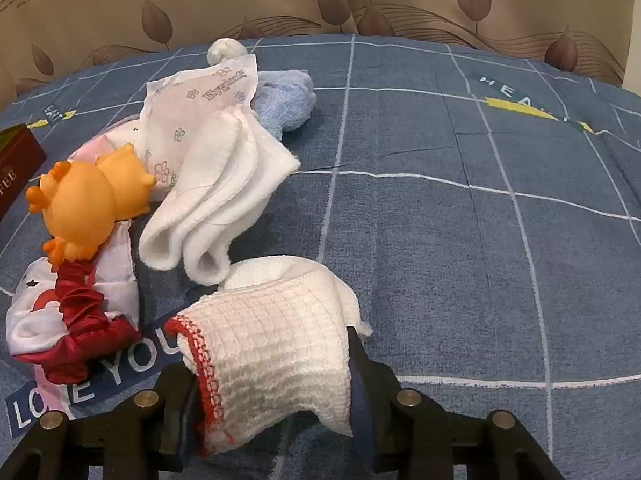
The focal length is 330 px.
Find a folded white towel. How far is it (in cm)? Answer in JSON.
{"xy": [214, 198], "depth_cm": 12.8}
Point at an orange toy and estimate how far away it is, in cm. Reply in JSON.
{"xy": [88, 203], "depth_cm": 15.6}
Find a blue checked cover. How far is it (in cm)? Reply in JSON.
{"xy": [494, 252], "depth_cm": 15.4}
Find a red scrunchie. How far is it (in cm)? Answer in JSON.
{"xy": [80, 316], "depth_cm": 12.8}
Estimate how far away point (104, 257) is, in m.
0.173
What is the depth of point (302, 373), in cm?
9.6
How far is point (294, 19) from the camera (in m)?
0.367
